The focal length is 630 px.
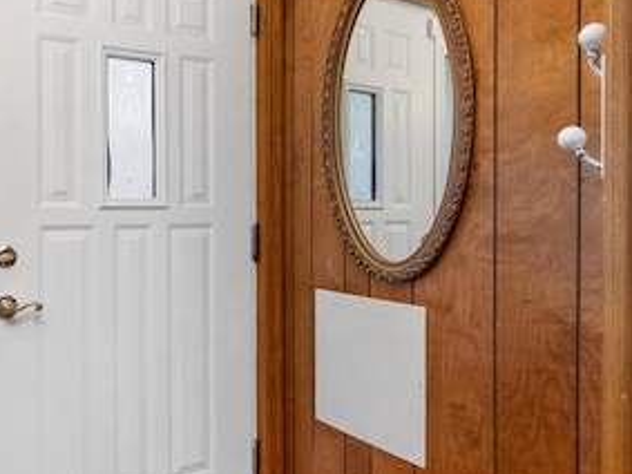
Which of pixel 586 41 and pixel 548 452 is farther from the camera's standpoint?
pixel 548 452

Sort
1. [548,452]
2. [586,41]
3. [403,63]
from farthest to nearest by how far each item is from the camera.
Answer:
[403,63], [548,452], [586,41]

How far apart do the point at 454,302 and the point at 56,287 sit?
1095 mm

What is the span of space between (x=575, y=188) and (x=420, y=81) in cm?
52

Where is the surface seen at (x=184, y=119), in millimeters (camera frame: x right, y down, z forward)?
(-434, -379, 1973)

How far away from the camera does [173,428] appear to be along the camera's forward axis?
1.99 m

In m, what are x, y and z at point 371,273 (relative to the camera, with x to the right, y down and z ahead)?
(0.14, 0.11, 1.87)

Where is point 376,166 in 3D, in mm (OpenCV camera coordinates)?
(157, -204, 1882)

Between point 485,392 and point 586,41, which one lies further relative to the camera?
point 485,392

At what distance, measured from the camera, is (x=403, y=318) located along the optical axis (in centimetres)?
180

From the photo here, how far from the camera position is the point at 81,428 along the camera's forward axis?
1792 mm

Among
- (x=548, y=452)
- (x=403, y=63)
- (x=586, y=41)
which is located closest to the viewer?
(x=586, y=41)

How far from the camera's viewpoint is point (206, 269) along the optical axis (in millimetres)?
2054

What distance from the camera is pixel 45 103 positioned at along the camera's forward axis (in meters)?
1.68

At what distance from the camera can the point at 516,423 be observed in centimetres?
155

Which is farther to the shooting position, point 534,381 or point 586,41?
point 534,381

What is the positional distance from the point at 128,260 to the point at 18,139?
49 cm

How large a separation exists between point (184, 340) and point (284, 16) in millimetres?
1161

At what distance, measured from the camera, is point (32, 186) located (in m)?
1.67

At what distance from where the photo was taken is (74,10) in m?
1.74

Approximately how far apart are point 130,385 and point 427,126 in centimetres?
116

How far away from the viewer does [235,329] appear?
2126mm

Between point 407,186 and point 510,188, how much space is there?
1.03 feet
